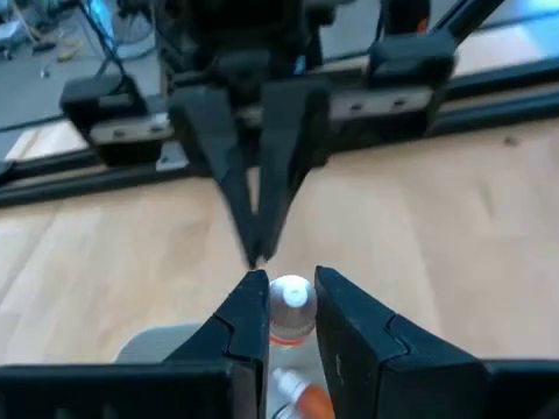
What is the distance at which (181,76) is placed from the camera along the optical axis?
0.173m

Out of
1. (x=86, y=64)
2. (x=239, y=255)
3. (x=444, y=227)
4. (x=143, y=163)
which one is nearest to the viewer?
(x=143, y=163)

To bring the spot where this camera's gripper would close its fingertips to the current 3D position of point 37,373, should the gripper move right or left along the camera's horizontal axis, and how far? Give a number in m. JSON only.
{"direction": "left", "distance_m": 0.025}

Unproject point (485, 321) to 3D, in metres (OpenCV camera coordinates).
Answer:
(0.141, 0.077, 0.267)

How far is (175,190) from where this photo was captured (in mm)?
429

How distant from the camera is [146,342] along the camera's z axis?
224mm

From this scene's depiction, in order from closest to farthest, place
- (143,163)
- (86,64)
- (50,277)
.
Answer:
1. (143,163)
2. (50,277)
3. (86,64)

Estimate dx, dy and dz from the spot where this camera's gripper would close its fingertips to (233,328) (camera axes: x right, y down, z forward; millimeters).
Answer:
(-11, 2, -41)

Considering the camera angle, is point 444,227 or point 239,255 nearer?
point 444,227

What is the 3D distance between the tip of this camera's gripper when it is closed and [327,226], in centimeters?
24.4

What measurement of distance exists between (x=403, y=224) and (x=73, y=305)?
1.038 ft

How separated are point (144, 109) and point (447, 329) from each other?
0.242 m

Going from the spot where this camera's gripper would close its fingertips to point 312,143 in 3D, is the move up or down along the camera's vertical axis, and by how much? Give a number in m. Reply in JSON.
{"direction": "up", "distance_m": 0.050}

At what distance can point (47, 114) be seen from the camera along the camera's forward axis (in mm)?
2438

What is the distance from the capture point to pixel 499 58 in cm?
43.8

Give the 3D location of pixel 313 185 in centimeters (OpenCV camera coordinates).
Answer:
(3.4, -2.4, 38.8)

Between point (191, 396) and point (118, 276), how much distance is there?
36.3 centimetres

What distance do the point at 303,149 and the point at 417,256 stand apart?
0.617 ft

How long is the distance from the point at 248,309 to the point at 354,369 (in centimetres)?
2.4

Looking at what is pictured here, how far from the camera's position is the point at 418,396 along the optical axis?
50mm

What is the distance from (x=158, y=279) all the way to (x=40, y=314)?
0.412 feet

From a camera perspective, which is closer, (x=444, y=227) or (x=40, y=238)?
(x=444, y=227)

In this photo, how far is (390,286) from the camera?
0.978 feet

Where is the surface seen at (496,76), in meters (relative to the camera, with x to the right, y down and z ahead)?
(0.224, -0.138, 0.406)

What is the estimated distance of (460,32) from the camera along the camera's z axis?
32.0 centimetres

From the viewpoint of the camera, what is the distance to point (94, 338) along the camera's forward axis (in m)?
0.321

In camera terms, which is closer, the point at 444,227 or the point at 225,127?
the point at 225,127
